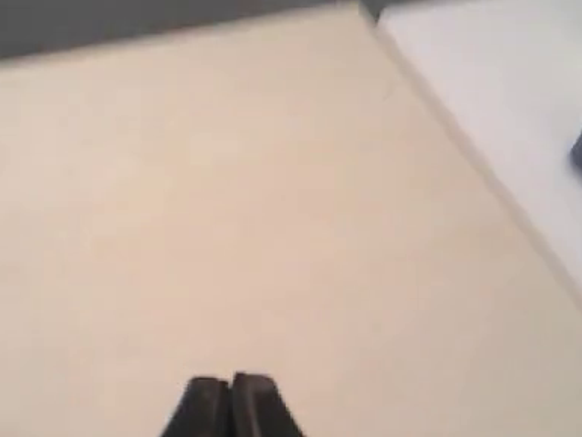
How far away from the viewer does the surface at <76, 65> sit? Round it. 62 cm, roughly.
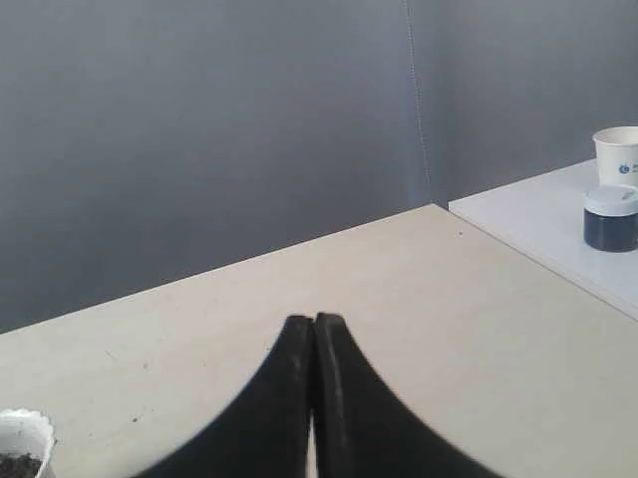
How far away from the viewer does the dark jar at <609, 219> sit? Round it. 54 cm, roughly.
